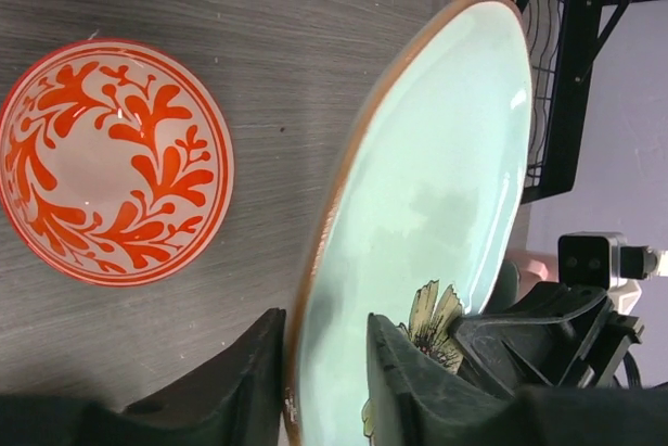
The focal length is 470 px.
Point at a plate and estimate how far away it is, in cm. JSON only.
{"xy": [114, 153], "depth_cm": 25.5}
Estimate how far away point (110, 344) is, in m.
0.291
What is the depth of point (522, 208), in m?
0.744
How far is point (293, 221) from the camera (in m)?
0.383
